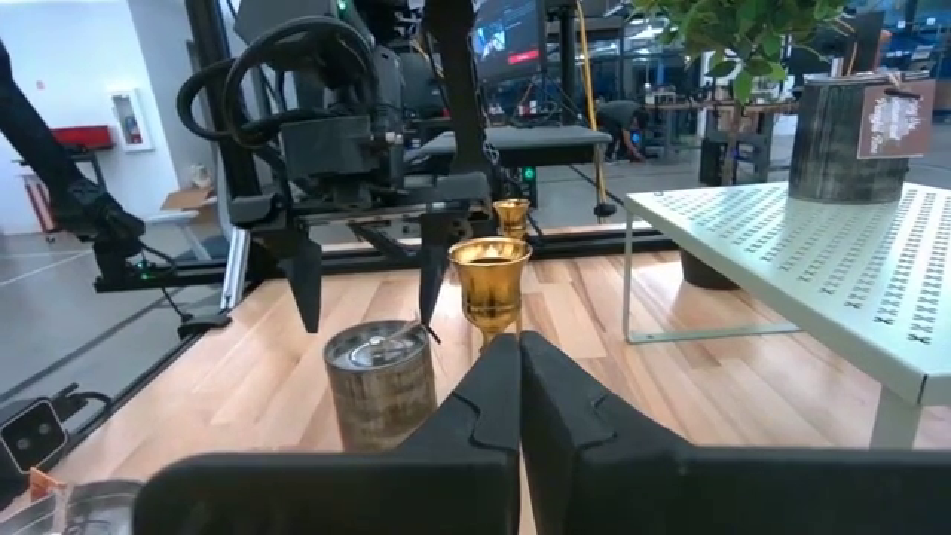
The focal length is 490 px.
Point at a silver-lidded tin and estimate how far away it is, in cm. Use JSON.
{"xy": [378, 355], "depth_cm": 33.4}
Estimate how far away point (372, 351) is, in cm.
33.6
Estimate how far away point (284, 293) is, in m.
0.71
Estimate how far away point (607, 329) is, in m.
0.53
